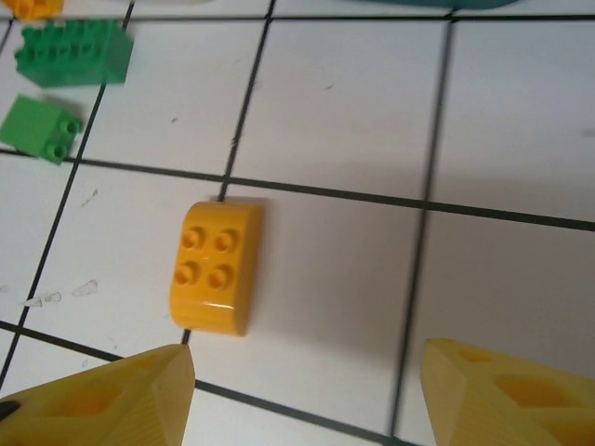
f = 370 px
(1) If the image were flipped only top to bottom, which side of the yellow lego at (218, 253) would the small green brick at (40, 129) be on, right or left?
[A] right [B] left
Solution: B
(2) Taking image rows numbered from the bottom, is the row of the yellow lego at (218, 253) minus the row of the small green brick at (40, 129) negative or positive?
[A] negative [B] positive
Solution: A
(3) Knock the small green brick at (40, 129) into the yellow lego at (218, 253): which way does the yellow lego at (218, 253) go on camera, right or left?
[A] right [B] left
Solution: A
